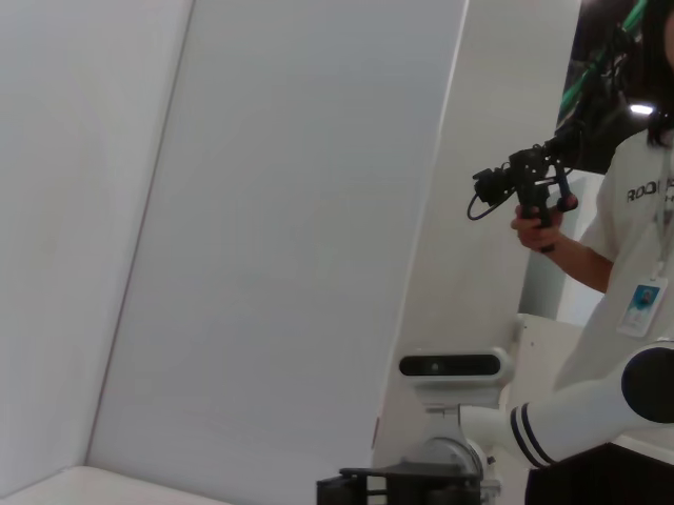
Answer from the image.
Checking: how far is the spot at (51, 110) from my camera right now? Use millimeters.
679 millimeters

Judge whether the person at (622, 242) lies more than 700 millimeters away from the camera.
yes

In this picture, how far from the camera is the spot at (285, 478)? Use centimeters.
90.3 centimeters

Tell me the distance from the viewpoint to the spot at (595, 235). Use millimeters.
1229 millimeters

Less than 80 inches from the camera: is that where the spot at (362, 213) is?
yes

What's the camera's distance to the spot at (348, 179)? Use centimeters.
91.9 centimeters

